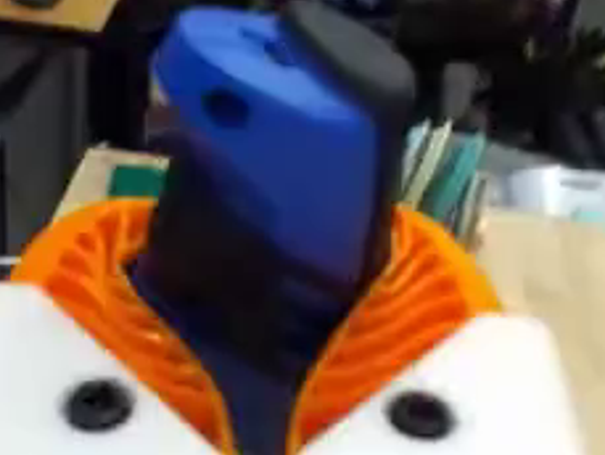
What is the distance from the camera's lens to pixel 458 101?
2.596 metres

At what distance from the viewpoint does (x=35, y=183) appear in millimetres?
1733

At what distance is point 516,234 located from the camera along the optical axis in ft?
3.030

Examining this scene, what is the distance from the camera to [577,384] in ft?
2.495

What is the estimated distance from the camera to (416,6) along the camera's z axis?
2663 mm

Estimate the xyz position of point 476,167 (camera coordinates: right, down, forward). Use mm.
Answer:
(153, -54, 869)

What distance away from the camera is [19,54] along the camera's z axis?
3.383 ft

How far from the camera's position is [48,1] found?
1.433 m

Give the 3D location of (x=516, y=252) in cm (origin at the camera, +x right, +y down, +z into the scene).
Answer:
(19.2, 2.1, 89.8)

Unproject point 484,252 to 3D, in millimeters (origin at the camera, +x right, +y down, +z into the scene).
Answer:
(163, 21, 891)

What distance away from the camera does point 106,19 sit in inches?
56.16

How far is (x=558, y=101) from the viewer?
2.706 m
